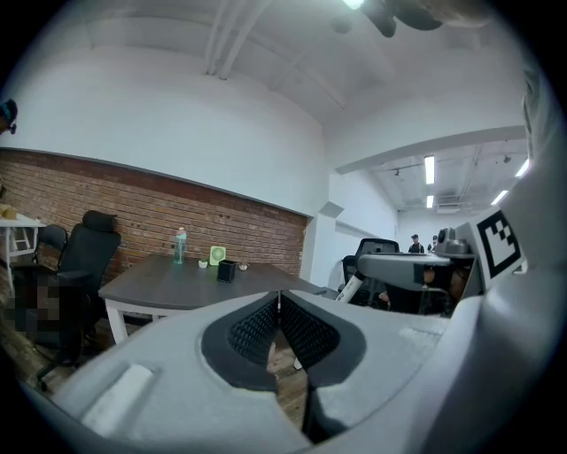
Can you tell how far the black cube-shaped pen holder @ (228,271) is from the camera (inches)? 29.6 in
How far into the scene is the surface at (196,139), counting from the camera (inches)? 38.3 in
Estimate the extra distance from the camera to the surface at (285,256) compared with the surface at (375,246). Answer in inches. 31.0 in
